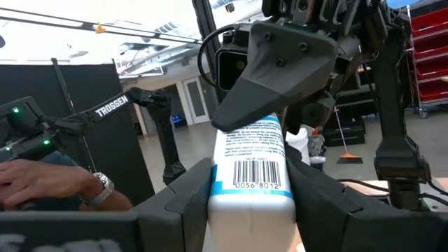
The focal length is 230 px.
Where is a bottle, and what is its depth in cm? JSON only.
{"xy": [250, 200], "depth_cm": 8.2}
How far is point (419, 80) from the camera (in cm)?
327.1
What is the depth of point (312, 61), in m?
0.13
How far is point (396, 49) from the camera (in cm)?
42.5
